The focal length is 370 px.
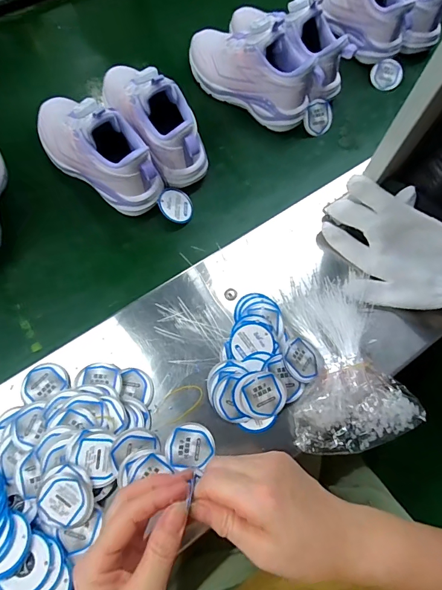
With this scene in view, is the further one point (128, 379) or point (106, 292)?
point (106, 292)

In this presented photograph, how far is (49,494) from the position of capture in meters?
0.342

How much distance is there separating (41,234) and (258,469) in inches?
15.31

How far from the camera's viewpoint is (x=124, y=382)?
0.389 m

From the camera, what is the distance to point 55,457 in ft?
1.151

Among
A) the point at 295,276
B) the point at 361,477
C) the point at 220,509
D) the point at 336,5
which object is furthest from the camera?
the point at 336,5

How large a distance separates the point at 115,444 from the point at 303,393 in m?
0.197

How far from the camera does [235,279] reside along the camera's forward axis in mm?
443

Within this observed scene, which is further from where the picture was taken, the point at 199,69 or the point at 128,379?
the point at 199,69

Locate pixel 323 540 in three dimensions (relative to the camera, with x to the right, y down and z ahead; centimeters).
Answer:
(6.5, 15.5, 23.4)

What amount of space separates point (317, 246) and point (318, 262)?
0.074ft

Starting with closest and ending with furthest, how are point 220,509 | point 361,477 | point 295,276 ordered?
point 220,509 → point 295,276 → point 361,477

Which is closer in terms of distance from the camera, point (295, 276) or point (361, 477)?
point (295, 276)

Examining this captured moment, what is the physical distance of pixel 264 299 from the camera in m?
0.423

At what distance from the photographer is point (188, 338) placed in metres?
0.417

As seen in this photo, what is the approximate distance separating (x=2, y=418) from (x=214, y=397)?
0.216 metres

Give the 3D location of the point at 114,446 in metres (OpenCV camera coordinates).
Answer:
(-0.102, 0.144, 0.353)

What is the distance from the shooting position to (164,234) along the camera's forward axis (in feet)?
1.606

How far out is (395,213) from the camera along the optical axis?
1.363 ft

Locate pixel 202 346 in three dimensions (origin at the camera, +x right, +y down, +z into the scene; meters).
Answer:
(-0.021, 0.057, 0.416)

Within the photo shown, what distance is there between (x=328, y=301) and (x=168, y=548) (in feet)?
0.924

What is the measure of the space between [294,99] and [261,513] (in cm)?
49.9

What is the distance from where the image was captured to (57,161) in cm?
49.9
